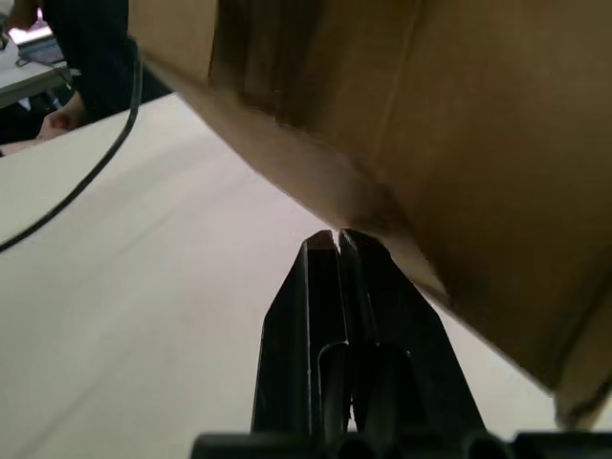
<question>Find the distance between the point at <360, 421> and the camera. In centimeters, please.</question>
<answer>around 6.6 cm</answer>
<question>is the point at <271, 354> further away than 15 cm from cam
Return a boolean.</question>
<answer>false</answer>
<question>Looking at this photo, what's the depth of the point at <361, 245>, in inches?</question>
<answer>around 3.2 in</answer>
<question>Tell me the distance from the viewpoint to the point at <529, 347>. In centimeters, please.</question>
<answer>around 7.3 cm</answer>
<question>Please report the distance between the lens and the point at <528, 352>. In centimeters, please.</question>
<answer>around 7.3 cm</answer>
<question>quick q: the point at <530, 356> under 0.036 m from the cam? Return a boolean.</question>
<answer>false</answer>
